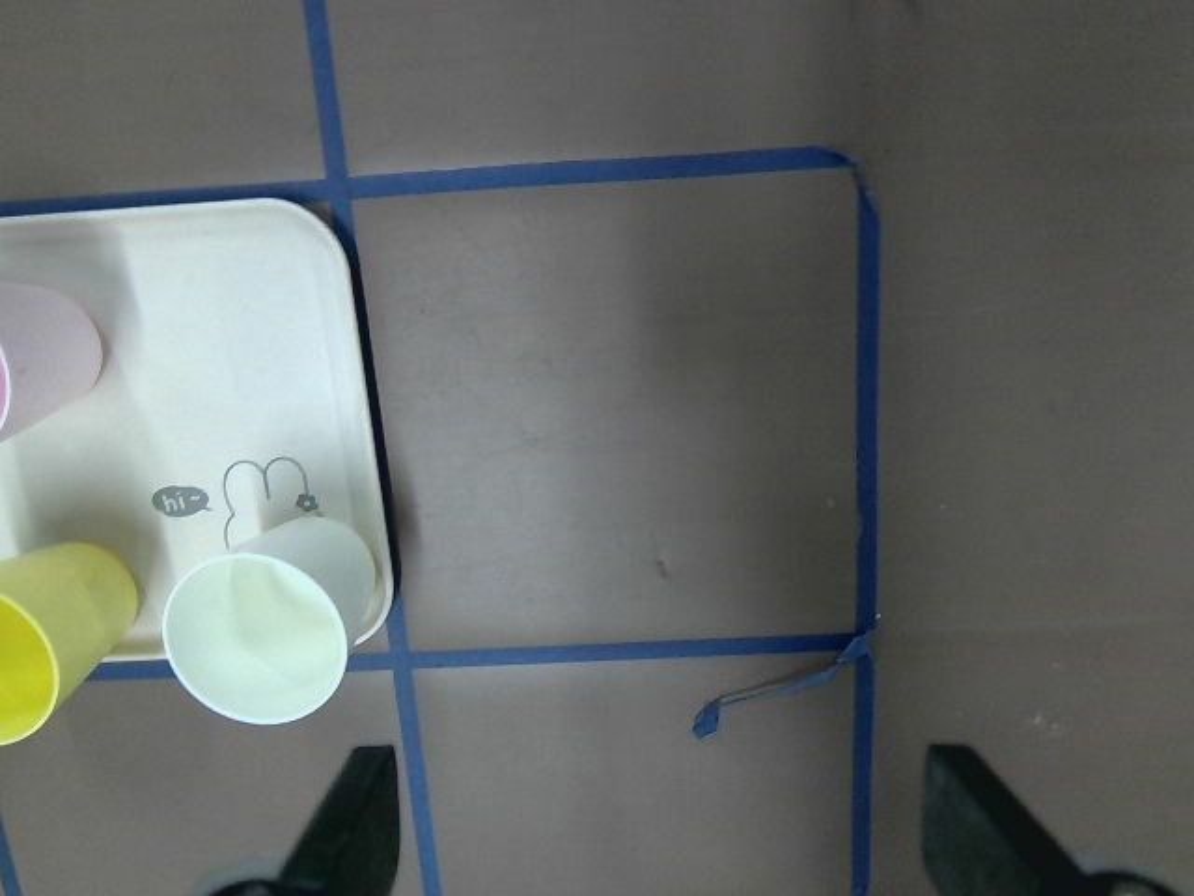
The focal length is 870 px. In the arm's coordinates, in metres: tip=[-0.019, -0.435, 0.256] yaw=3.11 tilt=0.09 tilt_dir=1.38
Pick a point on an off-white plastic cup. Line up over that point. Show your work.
Off-white plastic cup: at (263, 624)
Going straight down, the gripper lands at: (638, 458)
Error right in the image ≈ -0.186 m
Error up in the image ≈ -0.077 m
Image right, in the arm's axes = (cos(yaw), sin(yaw)) = (cos(3.11), sin(3.11)) = (-1.000, 0.032)
Image up, in the arm's axes = (-sin(yaw), cos(yaw)) = (-0.032, -1.000)
Move = error right × image right + error up × image up = -0.186 × (-1.000, 0.032) + (-0.077) × (-0.032, -1.000) = (0.188, 0.071) m
Target = tip + move = (-0.019, -0.435) + (0.188, 0.071) = (0.169, -0.364) m
Distance to move = √(0.188² + 0.071²) = 0.201 m
Lined up already (within 0.02 m)? 0.201 ≥ 0.02, so no
